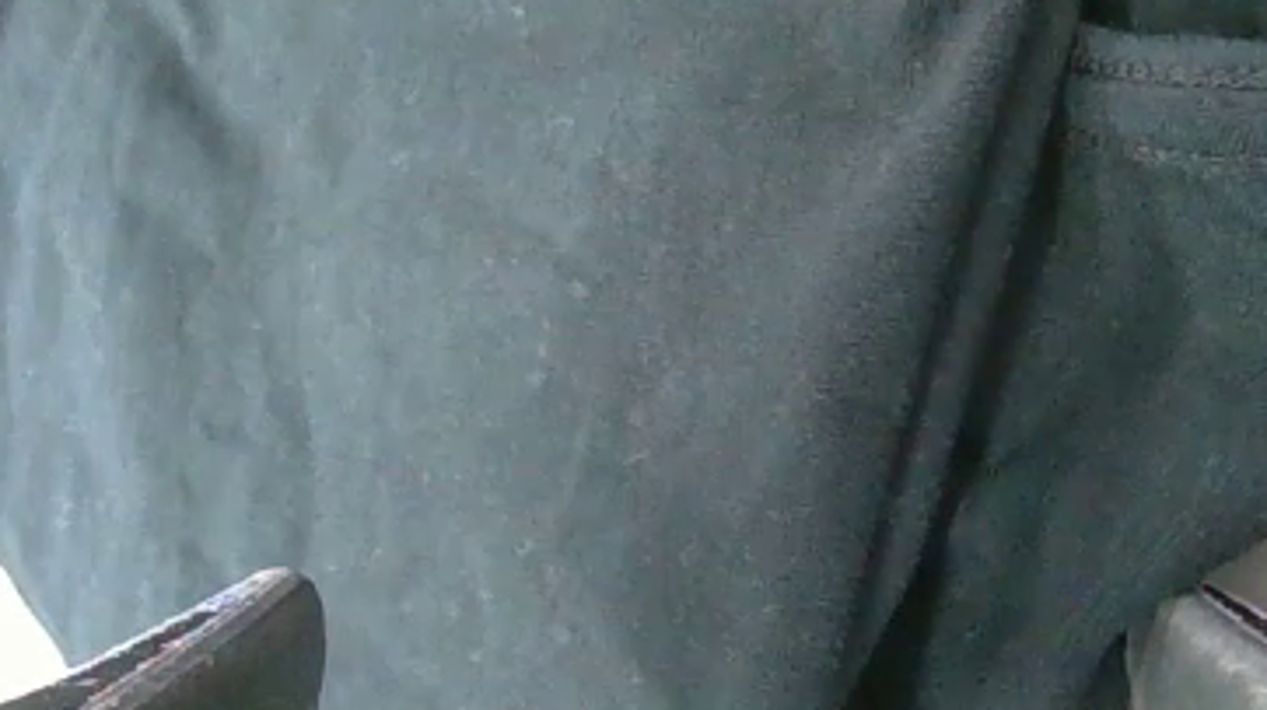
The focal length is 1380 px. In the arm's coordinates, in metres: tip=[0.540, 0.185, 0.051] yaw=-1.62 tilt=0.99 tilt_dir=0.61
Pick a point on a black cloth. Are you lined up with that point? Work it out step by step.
Black cloth: pixel (736, 145)
Where the gripper would land if lowered vertically: (728, 596)
Offset right in the image ≈ -0.004 m
Offset up in the image ≈ 0.049 m
Image right, in the arm's axes = (cos(yaw), sin(yaw)) = (cos(-1.62), sin(-1.62)) = (-0.049, -0.999)
Image up, in the arm's axes = (-sin(yaw), cos(yaw)) = (0.999, -0.049)
Move = offset right × image right + offset up × image up = -0.004 × (-0.049, -0.999) + 0.049 × (0.999, -0.049) = (0.049, 0.002) m
Target = tip + move = (0.540, 0.185) + (0.049, 0.002) = (0.589, 0.187) m
Length of the move = √(0.049² + 0.002²) = 0.049 m
Lined up (within 0.02 m)? 0.049 ≥ 0.02, so no
